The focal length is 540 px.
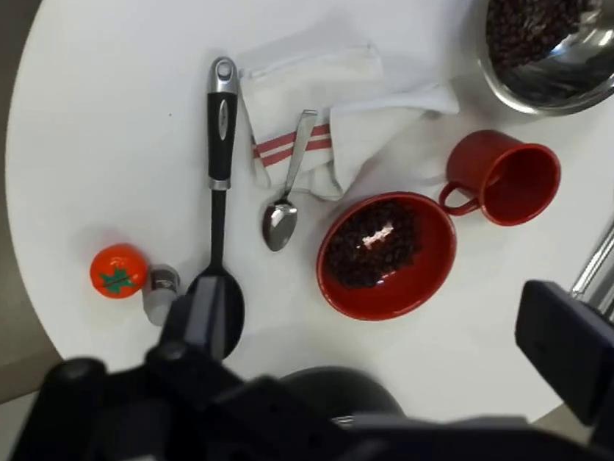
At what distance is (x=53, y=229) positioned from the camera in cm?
55.9

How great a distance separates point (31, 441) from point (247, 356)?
609mm

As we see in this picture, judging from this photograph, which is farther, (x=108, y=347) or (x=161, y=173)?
(x=108, y=347)

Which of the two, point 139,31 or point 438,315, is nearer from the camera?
point 139,31

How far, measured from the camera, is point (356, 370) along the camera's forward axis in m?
0.728

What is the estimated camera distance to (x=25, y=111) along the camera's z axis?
0.504m

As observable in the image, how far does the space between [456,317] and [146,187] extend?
0.435m

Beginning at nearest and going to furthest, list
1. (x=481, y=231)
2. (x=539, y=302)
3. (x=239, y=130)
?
1. (x=539, y=302)
2. (x=239, y=130)
3. (x=481, y=231)

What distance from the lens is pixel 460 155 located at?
0.600 m

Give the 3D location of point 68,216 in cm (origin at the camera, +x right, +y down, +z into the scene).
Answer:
(-25.3, -1.5, 55.6)

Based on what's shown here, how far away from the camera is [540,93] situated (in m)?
0.559

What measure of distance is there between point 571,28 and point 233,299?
0.456 metres

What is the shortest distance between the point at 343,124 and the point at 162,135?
183mm

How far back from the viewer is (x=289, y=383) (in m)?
0.697

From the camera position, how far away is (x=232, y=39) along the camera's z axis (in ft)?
1.705

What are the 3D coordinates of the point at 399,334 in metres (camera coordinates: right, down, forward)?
(0.122, 0.137, 0.721)

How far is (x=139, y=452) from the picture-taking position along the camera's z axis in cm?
11.3

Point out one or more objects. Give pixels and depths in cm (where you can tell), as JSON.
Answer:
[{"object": "red cup", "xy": [495, 176]}, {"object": "spoon", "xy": [284, 206], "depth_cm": 58.1}, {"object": "counter", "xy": [113, 133], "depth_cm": 53.0}, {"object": "towel", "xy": [371, 129], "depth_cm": 53.7}]
